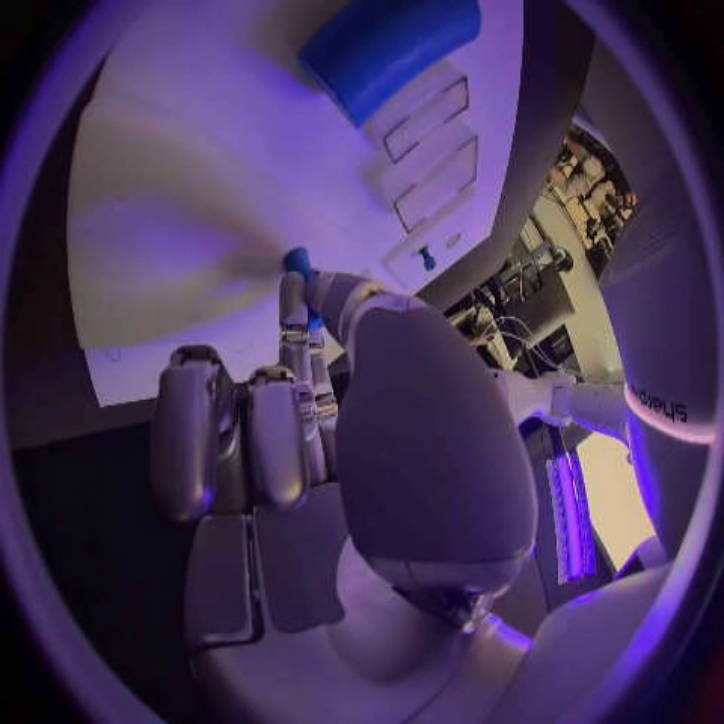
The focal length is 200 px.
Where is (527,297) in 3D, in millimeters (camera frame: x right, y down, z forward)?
(1202, -356, 1117)

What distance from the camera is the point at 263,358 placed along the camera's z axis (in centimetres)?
23.4

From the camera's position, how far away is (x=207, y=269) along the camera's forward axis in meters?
0.10

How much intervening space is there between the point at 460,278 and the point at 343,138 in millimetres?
411

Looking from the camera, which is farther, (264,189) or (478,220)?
(478,220)

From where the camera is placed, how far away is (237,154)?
0.197 feet

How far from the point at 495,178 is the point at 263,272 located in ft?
0.77

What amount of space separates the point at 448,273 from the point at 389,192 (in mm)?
280

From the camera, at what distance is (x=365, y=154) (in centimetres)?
9.2

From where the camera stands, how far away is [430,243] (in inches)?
7.85

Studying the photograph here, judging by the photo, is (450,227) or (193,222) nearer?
(193,222)

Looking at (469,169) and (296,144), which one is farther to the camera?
(469,169)

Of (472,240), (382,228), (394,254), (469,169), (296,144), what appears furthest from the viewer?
(472,240)

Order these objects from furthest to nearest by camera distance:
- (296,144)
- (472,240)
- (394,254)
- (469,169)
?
(472,240)
(394,254)
(469,169)
(296,144)

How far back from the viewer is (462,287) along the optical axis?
19.11 inches

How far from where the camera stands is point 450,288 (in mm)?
439

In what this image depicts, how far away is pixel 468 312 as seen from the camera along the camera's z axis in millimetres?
1462

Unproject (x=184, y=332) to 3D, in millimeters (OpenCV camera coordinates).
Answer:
(-132, -17, 122)

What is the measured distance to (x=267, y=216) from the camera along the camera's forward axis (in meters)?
0.10

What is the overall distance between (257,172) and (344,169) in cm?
4.8

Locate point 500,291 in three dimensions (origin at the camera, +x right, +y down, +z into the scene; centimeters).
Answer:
(54.2, -21.0, 64.5)

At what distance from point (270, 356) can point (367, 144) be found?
0.21m

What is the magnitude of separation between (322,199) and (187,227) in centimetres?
7.5
